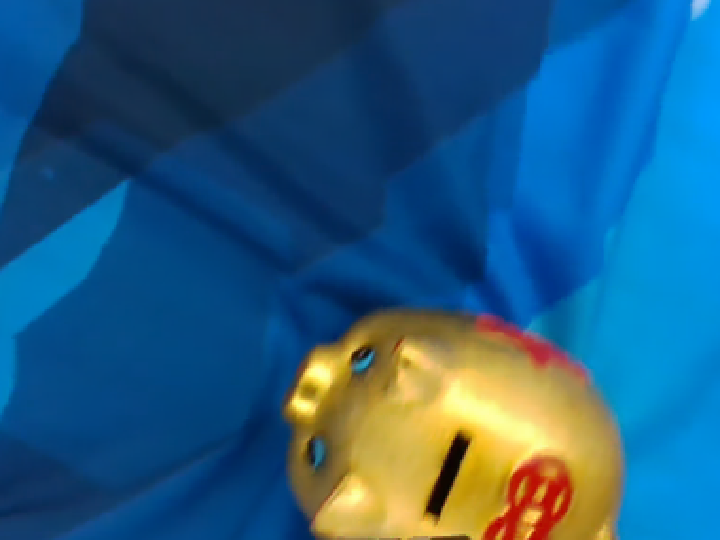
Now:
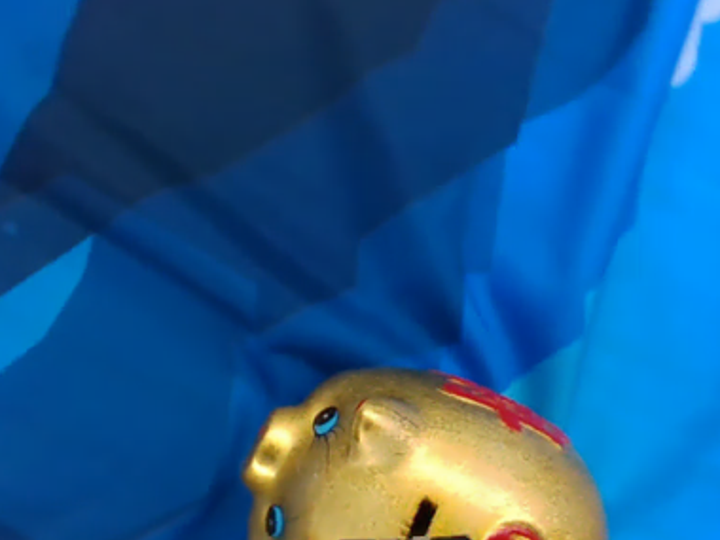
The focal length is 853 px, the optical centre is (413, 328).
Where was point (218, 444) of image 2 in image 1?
[254, 379]
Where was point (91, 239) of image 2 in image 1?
[127, 183]
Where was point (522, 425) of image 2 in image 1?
[546, 363]
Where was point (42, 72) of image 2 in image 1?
[71, 17]
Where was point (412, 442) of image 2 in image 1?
[446, 378]
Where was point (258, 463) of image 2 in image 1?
[298, 399]
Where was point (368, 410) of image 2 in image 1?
[406, 349]
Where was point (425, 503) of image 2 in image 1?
[459, 435]
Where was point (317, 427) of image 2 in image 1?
[354, 365]
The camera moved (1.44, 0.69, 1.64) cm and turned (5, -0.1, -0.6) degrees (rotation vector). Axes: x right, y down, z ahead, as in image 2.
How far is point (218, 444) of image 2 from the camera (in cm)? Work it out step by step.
In image 1: (254, 379)
Lens distortion: small
Without the rotation = (254, 379) rotated by (-5, 0.1, 0.6) degrees = (253, 453)
Shift in x = 253 - 218 = 35 px
Pixels from centre = 253 - 413 = -160 px
Depth = (focal length * move right - pixels from centre * move ahead) / shift = (853 * 1.44 - (-160) * 1.64) / 35 = (1228.32 - (-262.4)) / 35 = 1490.72 / 35 = 42.6 cm
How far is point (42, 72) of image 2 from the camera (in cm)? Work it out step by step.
In image 1: (71, 17)
Lens distortion: small
Without the rotation = (71, 17) rotated by (-5, 0.1, 0.6) degrees = (85, 96)
Shift in x = 85 - 42 = 43 px
Pixels from centre = 85 - 413 = -328 px
Depth = (focal length * move right - pixels from centre * move ahead) / shift = (853 * 1.44 - (-328) * 1.64) / 43 = (1228.32 - (-537.92)) / 43 = 1766.24 / 43 = 41.1 cm
